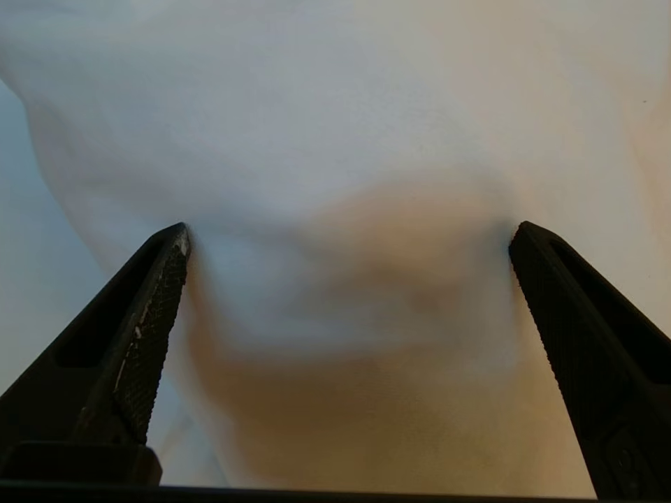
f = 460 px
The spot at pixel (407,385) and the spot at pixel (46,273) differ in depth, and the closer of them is the spot at pixel (407,385).
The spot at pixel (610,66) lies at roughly 0.14 m from the camera.
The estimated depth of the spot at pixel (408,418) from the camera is 0.12 m.
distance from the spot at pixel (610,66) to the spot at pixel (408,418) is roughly 0.12 m
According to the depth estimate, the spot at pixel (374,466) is 0.12 m from the camera.
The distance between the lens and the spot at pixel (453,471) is 0.12 m.
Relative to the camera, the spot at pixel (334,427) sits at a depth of 0.12 m.
